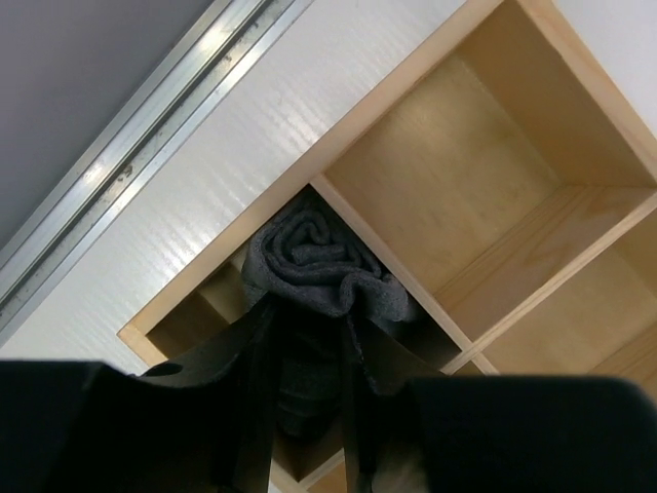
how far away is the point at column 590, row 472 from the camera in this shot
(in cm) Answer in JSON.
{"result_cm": 2.9}

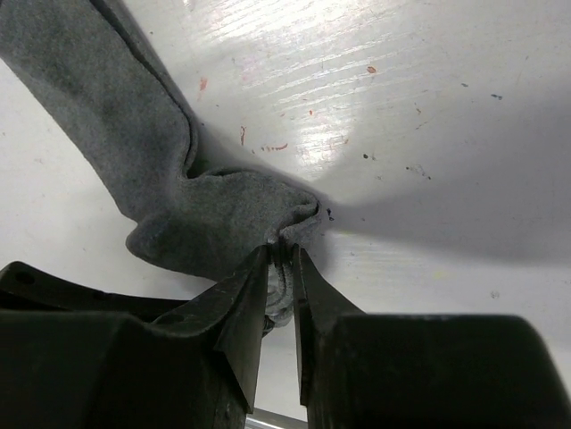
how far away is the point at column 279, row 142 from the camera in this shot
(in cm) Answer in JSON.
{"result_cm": 14.9}

